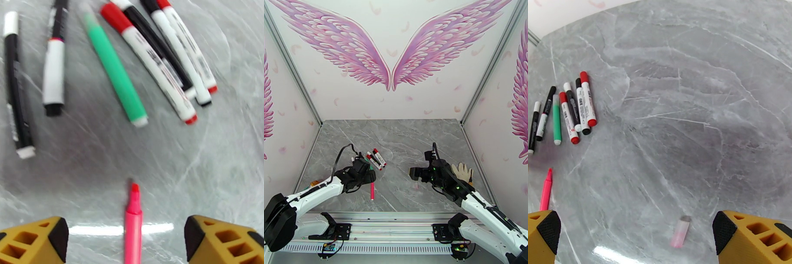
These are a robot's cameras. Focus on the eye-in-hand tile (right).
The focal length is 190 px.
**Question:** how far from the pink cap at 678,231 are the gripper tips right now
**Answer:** 14.1 centimetres

